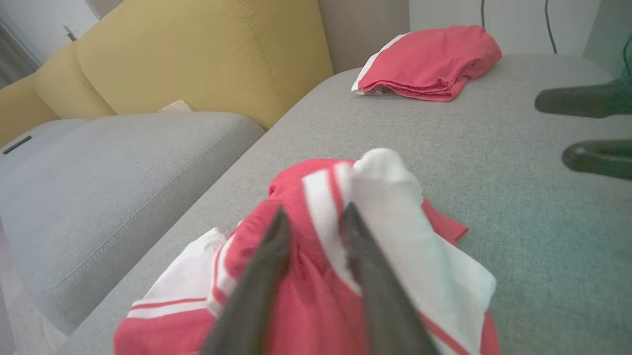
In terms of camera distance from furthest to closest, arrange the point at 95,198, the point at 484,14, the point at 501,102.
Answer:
the point at 484,14 > the point at 95,198 > the point at 501,102

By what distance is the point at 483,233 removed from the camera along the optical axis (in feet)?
0.565

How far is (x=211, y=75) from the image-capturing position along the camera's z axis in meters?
0.641

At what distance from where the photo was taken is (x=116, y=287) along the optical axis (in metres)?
0.266

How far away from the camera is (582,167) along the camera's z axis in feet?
0.246

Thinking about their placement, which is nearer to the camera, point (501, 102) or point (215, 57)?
point (501, 102)

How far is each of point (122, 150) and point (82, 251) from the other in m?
0.304

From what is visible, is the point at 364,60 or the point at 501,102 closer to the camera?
the point at 501,102

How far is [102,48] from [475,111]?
1.194m

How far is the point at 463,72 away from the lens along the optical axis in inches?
12.95

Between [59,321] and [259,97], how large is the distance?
22.99 inches

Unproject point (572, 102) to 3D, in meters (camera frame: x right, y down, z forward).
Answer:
(0.113, -0.038, 0.100)

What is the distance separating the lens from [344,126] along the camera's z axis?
33.2 centimetres

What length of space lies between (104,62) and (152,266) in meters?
1.070

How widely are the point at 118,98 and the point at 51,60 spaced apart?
0.669m

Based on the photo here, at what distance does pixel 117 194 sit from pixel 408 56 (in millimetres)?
564

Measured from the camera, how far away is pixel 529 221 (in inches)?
6.78

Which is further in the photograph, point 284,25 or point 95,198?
point 284,25

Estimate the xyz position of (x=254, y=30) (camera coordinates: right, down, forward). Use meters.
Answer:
(-0.133, -0.342, 0.515)

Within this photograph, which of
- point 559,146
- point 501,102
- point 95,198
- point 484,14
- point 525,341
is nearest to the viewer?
point 525,341

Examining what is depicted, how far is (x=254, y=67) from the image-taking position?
56.6cm

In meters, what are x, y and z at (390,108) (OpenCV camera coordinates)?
(0.103, -0.110, 0.332)

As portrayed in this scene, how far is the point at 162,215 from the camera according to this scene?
444 mm
